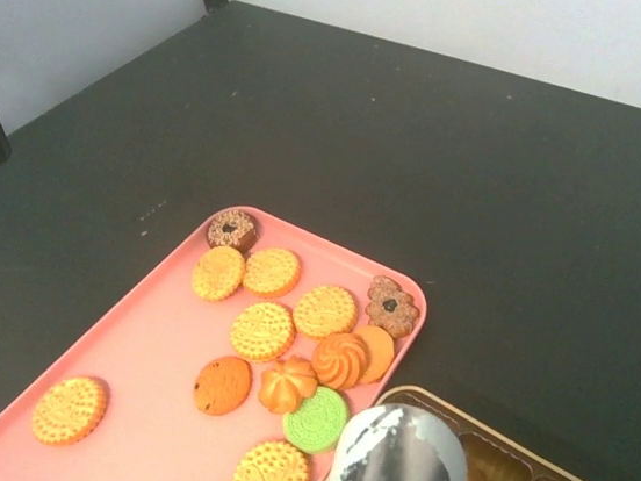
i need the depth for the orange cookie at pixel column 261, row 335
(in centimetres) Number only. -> 37.3
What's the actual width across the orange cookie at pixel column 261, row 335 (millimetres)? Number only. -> 46
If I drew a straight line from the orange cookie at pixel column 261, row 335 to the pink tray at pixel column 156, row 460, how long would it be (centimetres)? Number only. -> 10.6
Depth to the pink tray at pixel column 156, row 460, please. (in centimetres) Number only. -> 32.9
